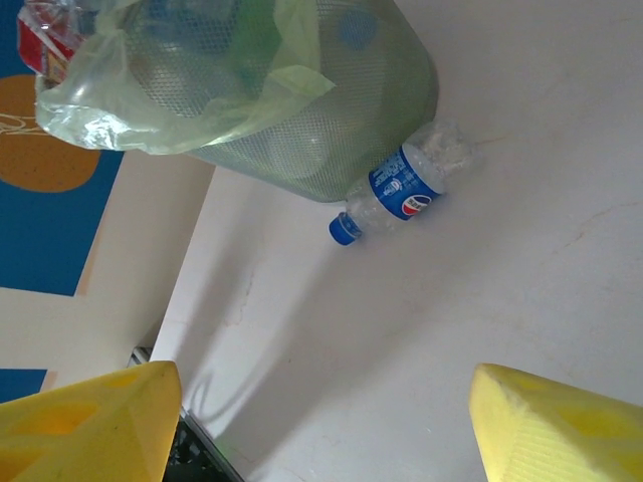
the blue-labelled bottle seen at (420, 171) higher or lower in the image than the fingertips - Higher.
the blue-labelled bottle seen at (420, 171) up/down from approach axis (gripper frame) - Down: 2.3 centimetres.
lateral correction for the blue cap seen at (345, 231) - Right.
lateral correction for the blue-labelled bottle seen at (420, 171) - Right.
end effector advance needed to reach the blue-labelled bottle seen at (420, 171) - 25.0 centimetres.
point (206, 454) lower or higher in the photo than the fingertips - Lower.
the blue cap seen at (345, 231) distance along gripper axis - 28.6 centimetres.
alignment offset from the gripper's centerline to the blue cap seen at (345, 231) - Right: 2.1 centimetres, then down: 9.6 centimetres.
